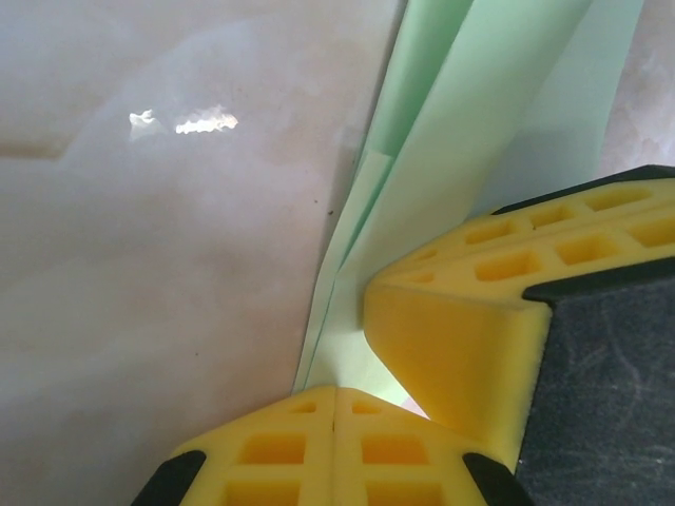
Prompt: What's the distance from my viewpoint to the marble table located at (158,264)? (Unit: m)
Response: 0.062 meters.

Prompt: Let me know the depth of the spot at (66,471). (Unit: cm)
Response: 6.3 centimeters.

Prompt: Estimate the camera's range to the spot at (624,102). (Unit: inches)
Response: 5.3 inches.

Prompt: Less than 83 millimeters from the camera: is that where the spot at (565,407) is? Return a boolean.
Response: True

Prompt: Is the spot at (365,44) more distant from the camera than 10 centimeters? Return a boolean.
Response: False

